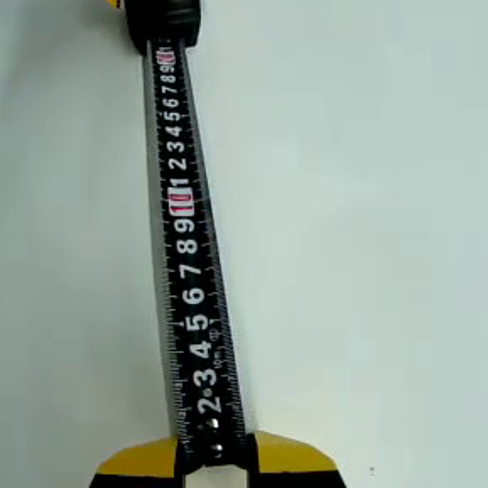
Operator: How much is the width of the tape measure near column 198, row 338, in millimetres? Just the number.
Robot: 22
